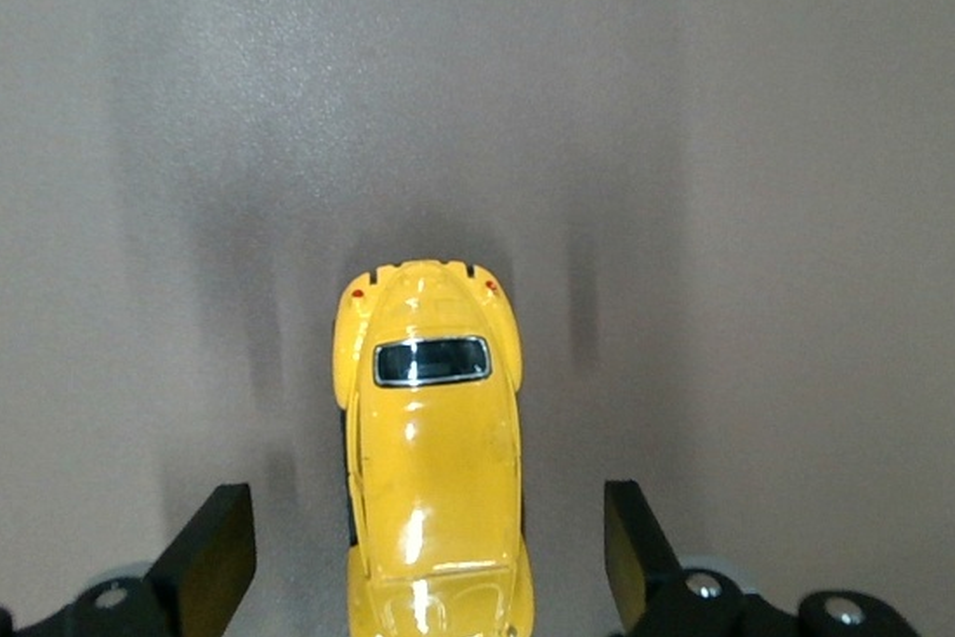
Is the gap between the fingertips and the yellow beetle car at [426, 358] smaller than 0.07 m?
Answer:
Yes
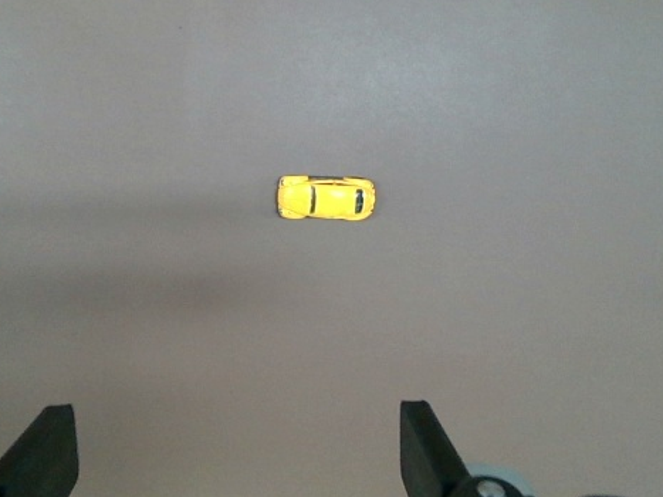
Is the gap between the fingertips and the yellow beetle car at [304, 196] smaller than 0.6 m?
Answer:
Yes
